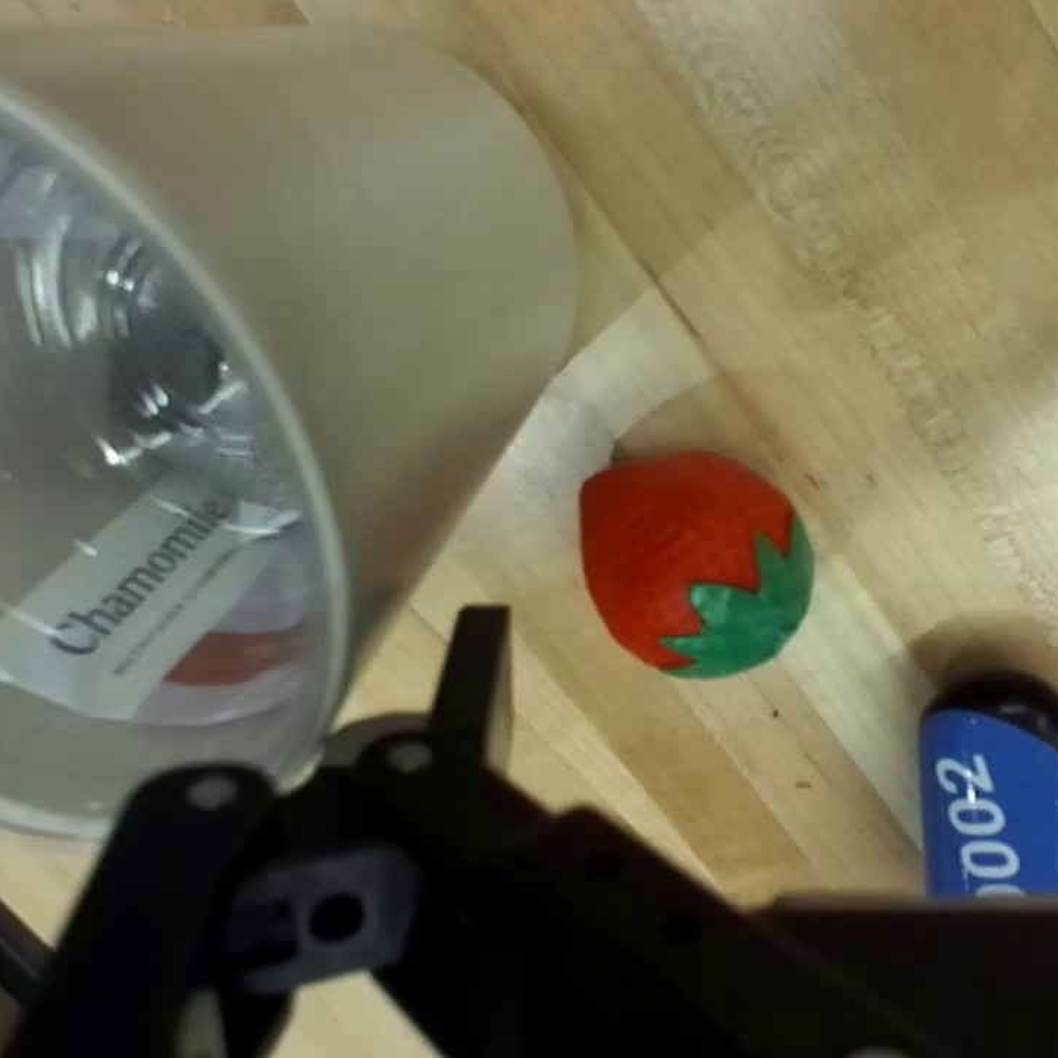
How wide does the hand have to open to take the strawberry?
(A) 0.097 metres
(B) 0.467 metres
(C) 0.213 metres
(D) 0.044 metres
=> D
